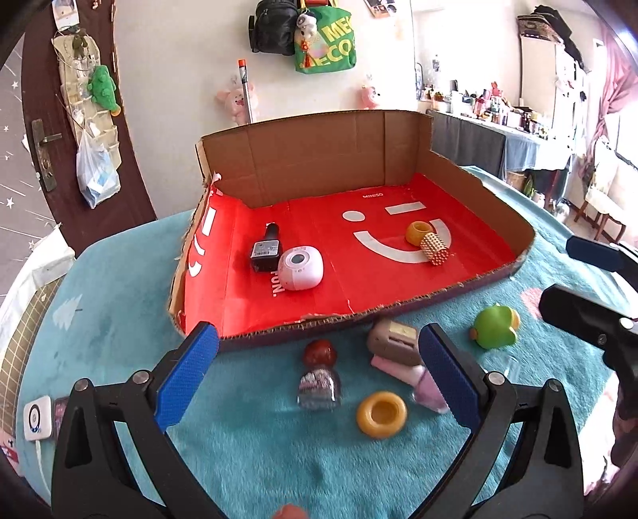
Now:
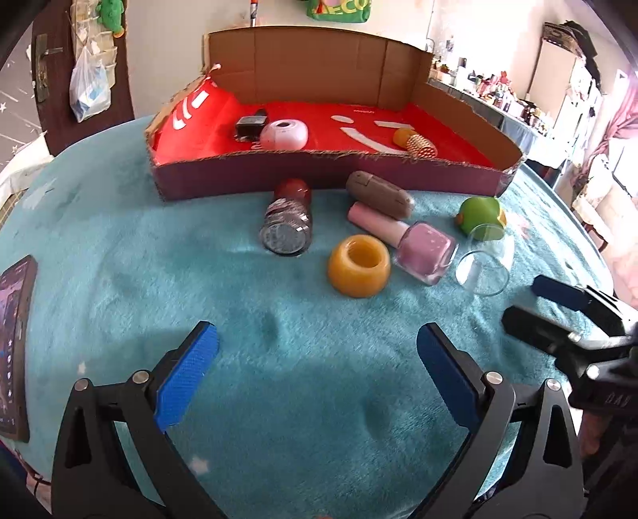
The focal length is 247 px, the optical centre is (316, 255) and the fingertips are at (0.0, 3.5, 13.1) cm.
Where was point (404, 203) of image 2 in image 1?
[418, 358]
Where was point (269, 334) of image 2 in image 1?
[316, 475]
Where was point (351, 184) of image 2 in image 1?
[371, 346]
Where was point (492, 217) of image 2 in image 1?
[503, 331]
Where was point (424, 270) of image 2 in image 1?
[436, 406]
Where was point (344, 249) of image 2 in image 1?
[368, 412]
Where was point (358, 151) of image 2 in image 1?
[374, 309]
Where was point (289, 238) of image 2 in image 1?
[323, 404]
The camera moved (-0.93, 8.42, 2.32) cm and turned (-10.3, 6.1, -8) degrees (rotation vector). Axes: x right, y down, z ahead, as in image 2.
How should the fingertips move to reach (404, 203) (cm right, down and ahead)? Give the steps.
Same point in image 1: (418, 358)
Lens distortion: too large to triangulate
Depth by eye ≈ 14.8 cm
Right of the camera ≈ 5.6 cm
Down from the camera ≈ -3.3 cm
Offset = (right, down, depth) - fingertips = (5.6, -3.3, 14.8) - (0.0, 3.5, 13.1) = (5.6, -6.8, 1.7) cm
Would closing now pinch that exact spot? no
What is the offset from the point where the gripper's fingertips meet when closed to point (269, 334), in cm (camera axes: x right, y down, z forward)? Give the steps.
Same point in image 1: (316, 475)
Lens distortion: too large to triangulate
Depth by eye ≈ 11.6 cm
Right of the camera ≈ -2.4 cm
Down from the camera ≈ 3.9 cm
Offset = (right, down, depth) - fingertips = (-2.4, 3.9, 11.6) - (0.0, 3.5, 13.1) = (-2.4, 0.4, -1.5) cm
Would closing now pinch that exact spot? maybe
